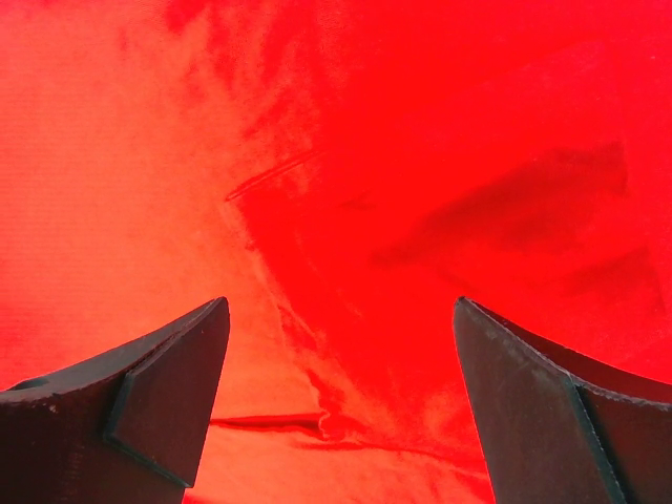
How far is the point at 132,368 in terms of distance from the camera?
85mm

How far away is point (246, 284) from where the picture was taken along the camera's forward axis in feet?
0.71

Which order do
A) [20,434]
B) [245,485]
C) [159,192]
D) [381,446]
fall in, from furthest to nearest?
1. [245,485]
2. [381,446]
3. [159,192]
4. [20,434]

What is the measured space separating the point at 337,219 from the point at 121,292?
0.15 metres

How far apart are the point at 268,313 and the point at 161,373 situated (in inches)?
5.04

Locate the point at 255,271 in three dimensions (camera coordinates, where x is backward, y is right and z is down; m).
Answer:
(-0.210, -0.045, 0.007)

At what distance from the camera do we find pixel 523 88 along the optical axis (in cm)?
14.2

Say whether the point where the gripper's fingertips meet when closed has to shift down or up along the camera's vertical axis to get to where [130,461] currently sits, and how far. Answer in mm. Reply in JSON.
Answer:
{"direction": "down", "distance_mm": 23}

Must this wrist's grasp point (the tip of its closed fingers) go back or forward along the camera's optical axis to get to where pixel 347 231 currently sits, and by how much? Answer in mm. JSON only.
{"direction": "forward", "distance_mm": 35}

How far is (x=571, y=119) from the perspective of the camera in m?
0.14

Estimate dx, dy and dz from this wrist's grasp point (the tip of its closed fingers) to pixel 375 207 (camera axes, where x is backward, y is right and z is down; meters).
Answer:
(-0.027, 0.015, -0.040)

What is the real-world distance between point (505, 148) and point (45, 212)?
245 mm

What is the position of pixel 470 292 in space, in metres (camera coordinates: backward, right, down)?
(-0.182, 0.056, 0.015)

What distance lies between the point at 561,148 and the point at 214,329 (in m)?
0.14

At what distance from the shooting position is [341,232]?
0.18 m

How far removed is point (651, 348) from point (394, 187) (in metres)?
0.13

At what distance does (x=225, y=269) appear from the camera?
0.710 ft

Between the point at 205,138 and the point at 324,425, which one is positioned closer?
the point at 205,138

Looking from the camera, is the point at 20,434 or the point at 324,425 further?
the point at 324,425

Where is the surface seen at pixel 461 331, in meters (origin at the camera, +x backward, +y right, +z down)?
(-0.141, 0.040, 0.025)

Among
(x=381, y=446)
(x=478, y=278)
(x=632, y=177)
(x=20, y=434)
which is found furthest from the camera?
(x=381, y=446)

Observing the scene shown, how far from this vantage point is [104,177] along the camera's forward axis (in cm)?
21.2

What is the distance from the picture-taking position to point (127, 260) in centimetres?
23.3

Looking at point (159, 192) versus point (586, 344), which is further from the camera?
point (159, 192)

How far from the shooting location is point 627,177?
145 mm

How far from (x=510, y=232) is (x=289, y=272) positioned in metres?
0.10

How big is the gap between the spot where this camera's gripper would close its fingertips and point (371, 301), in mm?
48
